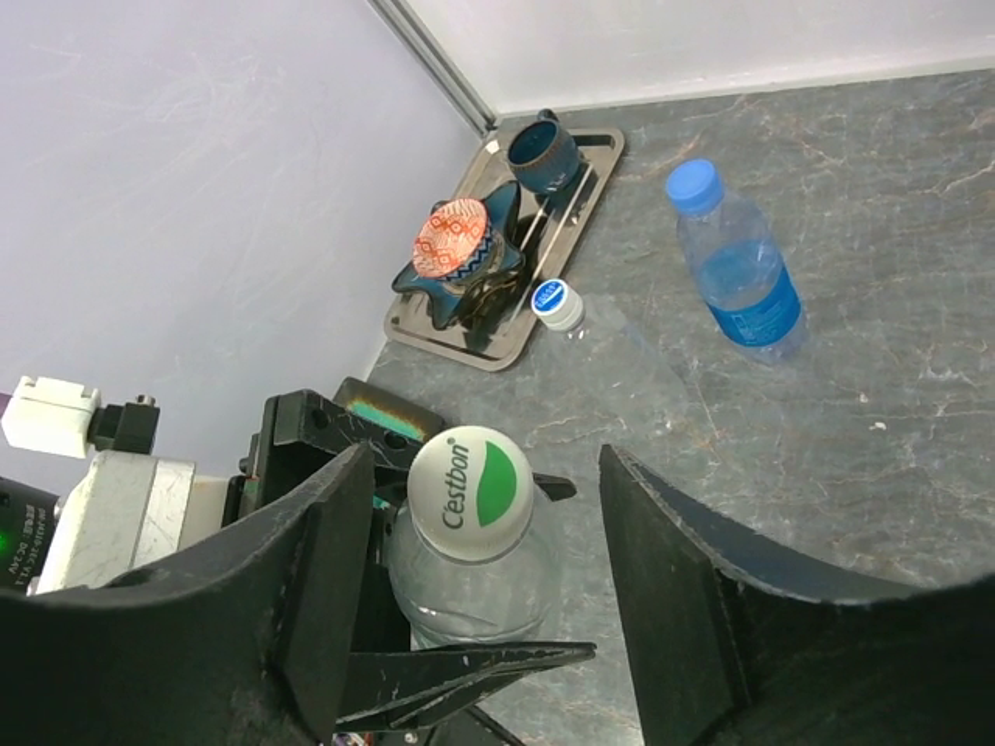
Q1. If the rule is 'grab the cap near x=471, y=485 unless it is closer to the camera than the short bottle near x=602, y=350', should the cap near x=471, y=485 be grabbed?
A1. No

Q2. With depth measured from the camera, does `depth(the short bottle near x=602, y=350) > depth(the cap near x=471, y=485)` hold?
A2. Yes

